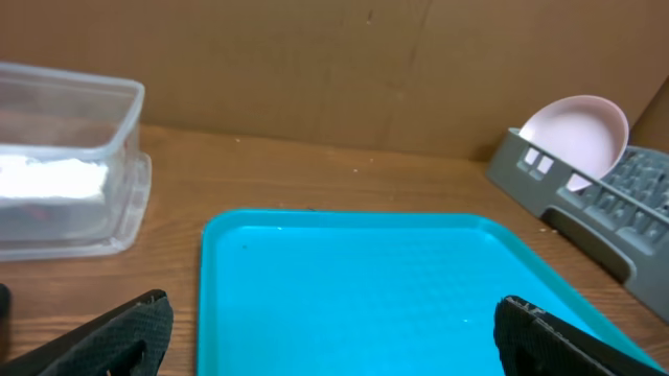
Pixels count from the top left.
For the teal tray at pixel x=365, y=277 and the spot at x=506, y=353, which is farther from the camera? Tell me briefly. Answer: Looks like the teal tray at pixel x=365, y=277.
I want to know how far the tub at pixel x=63, y=157 is from the camera. Measure in inches. Tell me briefly. Answer: Close to 9.8 inches.
Compute the depth of the spot at x=74, y=33 in camera coordinates. Measure in inches. Tell me briefly. Answer: Roughly 18.0 inches.
Given the spot at x=130, y=139 and the spot at x=621, y=24, return the one closer to the camera. Tell me briefly. Answer: The spot at x=130, y=139.
How much more remote from the camera is the spot at x=193, y=120 than the spot at x=251, y=312? Measure in inches. Tell me briefly. Answer: Approximately 10.9 inches.
What depth would a depth sensor at the camera report for the spot at x=143, y=24? Measure in inches. Tell me briefly. Answer: 18.5 inches from the camera.
